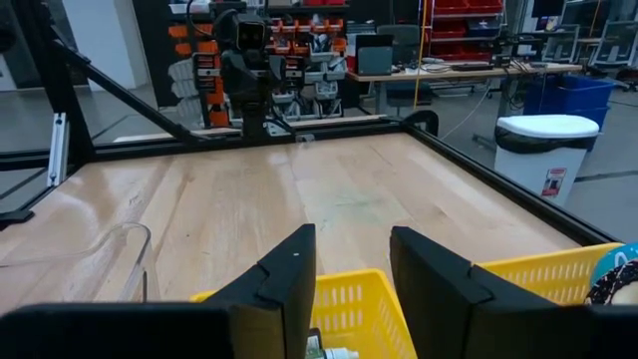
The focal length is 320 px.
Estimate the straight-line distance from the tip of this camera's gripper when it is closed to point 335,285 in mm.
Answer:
169

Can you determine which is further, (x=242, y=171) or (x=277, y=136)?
(x=277, y=136)

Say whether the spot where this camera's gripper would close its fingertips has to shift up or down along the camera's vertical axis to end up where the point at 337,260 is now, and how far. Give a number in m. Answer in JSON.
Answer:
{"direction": "down", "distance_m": 0.072}

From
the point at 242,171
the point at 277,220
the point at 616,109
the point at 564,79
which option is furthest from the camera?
the point at 616,109

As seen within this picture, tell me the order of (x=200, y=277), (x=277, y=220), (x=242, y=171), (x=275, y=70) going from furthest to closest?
(x=242, y=171) > (x=275, y=70) > (x=277, y=220) > (x=200, y=277)

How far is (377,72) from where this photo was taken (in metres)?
2.297

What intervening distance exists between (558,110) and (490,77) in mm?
785

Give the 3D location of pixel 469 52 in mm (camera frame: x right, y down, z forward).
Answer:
(2031, -1775, 4390)

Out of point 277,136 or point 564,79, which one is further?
point 564,79

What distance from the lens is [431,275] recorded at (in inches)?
2.92

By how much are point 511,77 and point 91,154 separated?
2.798 meters

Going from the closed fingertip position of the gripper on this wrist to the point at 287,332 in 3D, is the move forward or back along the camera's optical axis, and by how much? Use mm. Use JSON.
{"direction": "back", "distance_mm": 47}

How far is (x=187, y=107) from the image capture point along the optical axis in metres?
2.695

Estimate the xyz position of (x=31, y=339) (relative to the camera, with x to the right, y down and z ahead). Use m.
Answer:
(-0.033, 0.018, 0.036)

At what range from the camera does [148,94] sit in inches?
168.97

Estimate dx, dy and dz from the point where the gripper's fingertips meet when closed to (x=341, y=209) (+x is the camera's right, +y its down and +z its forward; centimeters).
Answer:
(1.9, 2.2, 36.1)

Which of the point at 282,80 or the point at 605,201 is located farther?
the point at 605,201

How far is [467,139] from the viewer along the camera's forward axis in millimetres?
3232

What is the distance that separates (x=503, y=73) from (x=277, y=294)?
287.9 centimetres

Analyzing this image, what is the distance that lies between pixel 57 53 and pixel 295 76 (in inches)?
17.53

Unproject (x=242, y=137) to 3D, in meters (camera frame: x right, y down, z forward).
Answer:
(-0.177, -0.101, 0.729)

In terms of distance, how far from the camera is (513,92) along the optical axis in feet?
9.319

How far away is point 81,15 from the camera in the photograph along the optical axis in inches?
158.83

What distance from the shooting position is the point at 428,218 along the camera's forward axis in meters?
0.440

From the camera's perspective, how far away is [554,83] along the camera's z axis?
270.5 cm

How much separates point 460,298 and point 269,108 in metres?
0.701

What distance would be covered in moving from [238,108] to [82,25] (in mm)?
4801
